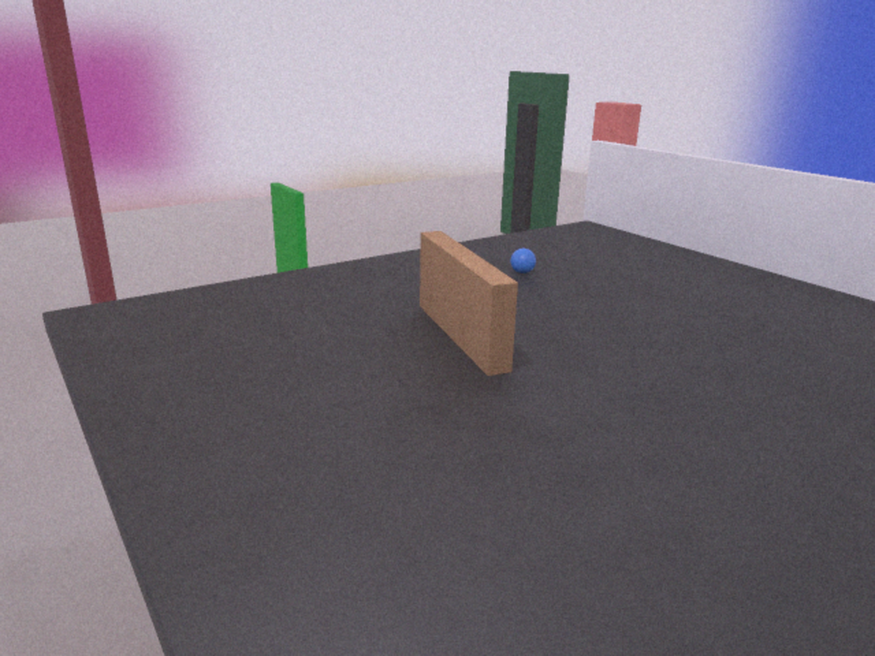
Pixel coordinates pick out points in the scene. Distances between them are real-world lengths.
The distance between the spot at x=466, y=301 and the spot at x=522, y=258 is 31 cm.
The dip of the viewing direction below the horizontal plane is 23 degrees.
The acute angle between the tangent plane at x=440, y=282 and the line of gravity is 0 degrees.
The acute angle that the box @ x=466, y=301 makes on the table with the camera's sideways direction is 69 degrees.
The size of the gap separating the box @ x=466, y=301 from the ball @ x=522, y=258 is 18 cm.
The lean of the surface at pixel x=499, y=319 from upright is 0 degrees.
